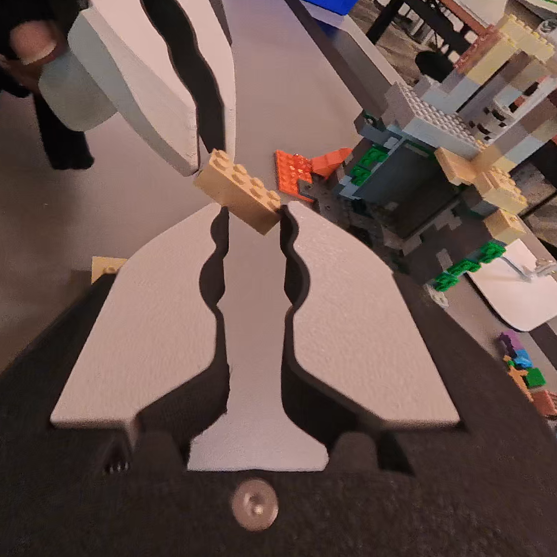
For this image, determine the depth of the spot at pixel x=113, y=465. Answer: 63 mm.
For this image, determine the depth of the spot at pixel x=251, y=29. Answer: 447 mm.
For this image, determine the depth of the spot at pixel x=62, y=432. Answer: 63 mm.
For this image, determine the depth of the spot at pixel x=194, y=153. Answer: 125 mm.
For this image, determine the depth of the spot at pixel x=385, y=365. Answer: 76 mm.
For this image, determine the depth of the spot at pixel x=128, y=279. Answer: 91 mm.
